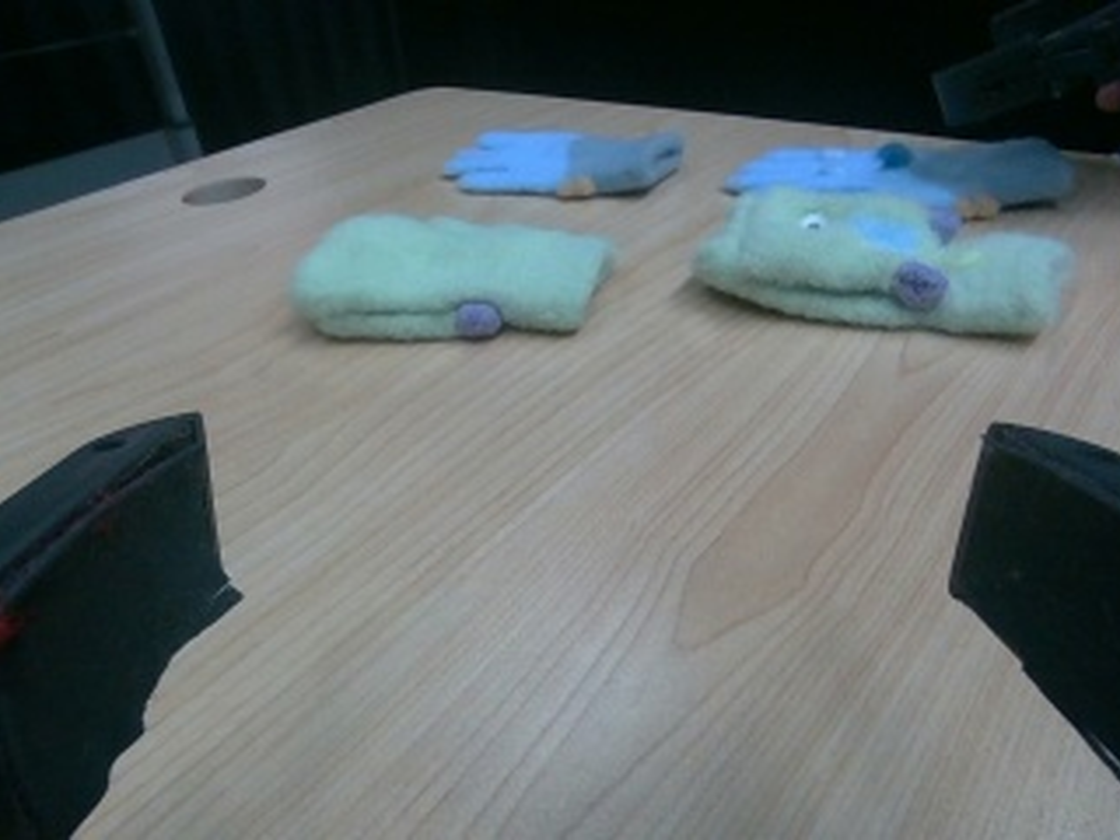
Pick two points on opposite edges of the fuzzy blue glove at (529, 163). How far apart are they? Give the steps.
Real size ~ 12.7 cm
Edge pixels: (449, 162), (677, 167)
Size in the image = sqrt((677 - 449)**2 + (167 - 162)**2) = 228 px
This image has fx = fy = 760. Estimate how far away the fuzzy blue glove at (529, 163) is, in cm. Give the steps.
Distance from the camera = focal length * real size / size in the image = 760 * 12.7 / 228 = 42.3 cm
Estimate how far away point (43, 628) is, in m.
0.062
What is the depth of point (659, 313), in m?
0.277
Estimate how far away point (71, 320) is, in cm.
32.3
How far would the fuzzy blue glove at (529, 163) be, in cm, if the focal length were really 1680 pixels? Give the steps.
Distance from the camera = focal length * real size / size in the image = 1680 * 12.7 / 228 = 93.6 cm
